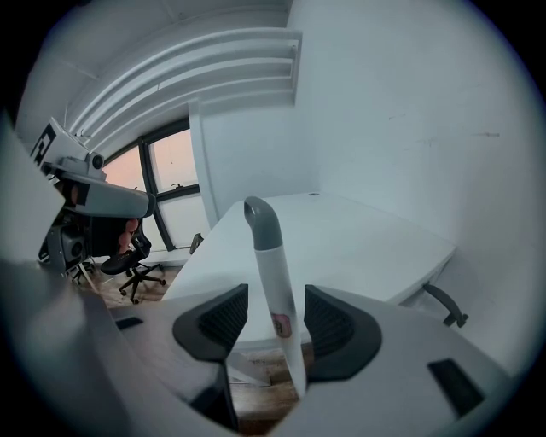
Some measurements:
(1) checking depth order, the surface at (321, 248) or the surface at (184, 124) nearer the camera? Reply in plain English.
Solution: For the surface at (321, 248) versus the surface at (184, 124), closer to the camera is the surface at (321, 248).
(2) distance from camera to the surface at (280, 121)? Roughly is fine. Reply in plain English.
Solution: From where the picture was taken, the surface at (280, 121) is about 42 inches away.
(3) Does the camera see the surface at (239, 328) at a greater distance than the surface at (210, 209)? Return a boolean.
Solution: False
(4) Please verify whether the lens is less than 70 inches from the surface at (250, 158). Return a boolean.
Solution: True
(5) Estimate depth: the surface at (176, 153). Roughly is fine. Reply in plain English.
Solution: From the viewpoint of this photo, the surface at (176, 153) is 50 inches away.
